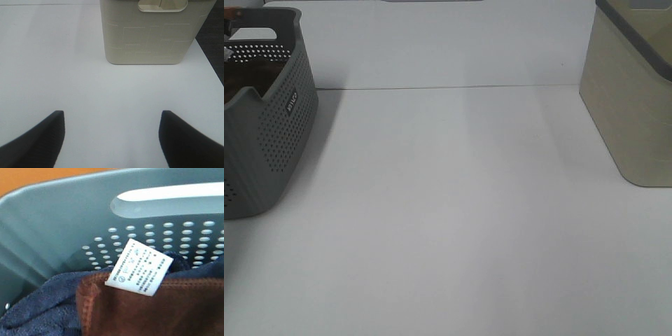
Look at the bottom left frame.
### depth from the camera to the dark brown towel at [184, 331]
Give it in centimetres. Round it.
About 18 centimetres from the camera.

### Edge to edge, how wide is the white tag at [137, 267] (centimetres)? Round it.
3 centimetres

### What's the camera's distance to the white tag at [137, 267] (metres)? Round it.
The white tag at [137, 267] sits about 0.18 metres away.

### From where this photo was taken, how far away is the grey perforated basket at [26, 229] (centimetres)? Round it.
The depth is 17 centimetres.

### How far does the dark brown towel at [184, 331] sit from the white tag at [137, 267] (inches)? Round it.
Close to 2 inches.

